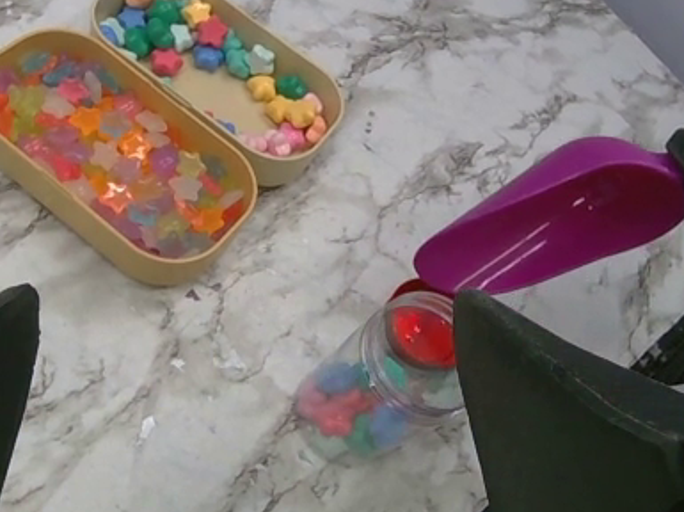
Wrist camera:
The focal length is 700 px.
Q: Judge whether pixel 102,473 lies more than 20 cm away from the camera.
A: yes
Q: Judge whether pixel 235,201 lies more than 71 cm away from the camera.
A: no
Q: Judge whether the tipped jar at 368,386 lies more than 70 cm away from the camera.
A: no
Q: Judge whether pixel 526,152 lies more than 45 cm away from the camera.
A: yes
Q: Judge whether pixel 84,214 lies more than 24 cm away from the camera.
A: yes
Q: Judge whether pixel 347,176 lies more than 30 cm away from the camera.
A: yes
